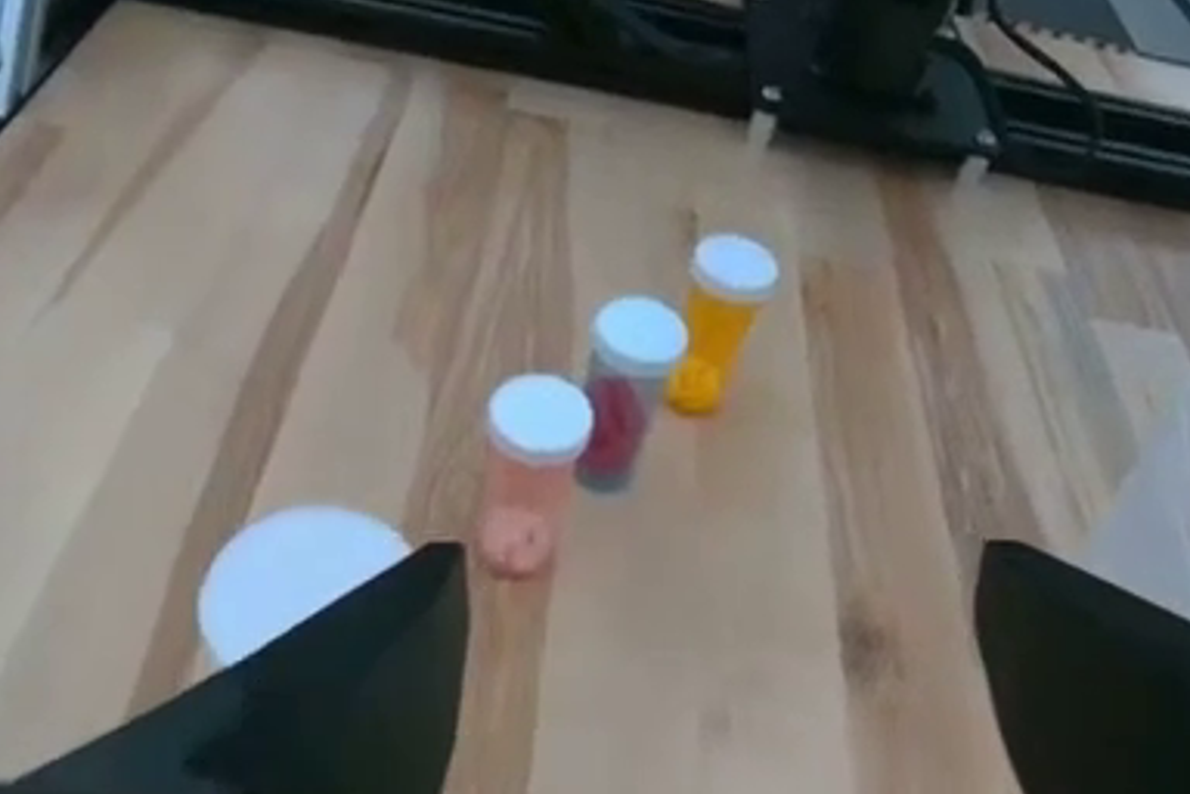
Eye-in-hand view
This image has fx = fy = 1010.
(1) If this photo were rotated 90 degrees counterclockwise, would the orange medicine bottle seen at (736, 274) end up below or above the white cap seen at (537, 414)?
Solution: Above.
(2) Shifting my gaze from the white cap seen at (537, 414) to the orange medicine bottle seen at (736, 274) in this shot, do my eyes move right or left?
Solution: Right.
